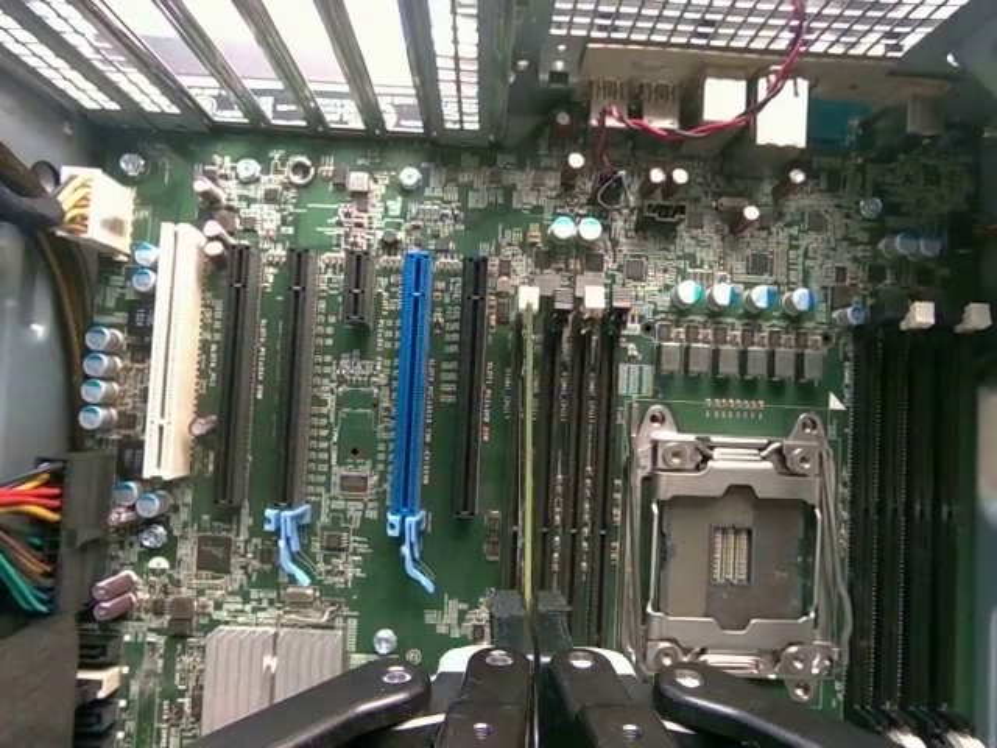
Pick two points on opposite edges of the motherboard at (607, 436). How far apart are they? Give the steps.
Physical size ≈ 29.9 cm
Endpoints: (94, 443), (921, 432)
Size in the image = sqrt((921 - 94)^2 + (443 - 432)^2) = 827 px
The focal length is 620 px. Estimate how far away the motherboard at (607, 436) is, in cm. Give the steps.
Depth = focal length * physical size / size in the image = 620 * 29.9 / 827 = 22.4 cm
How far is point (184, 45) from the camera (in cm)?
17.1
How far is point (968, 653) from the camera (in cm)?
22.0
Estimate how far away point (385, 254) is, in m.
0.22
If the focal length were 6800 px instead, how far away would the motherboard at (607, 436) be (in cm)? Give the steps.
Depth = focal length * physical size / size in the image = 6800 * 29.9 / 827 = 245.9 cm
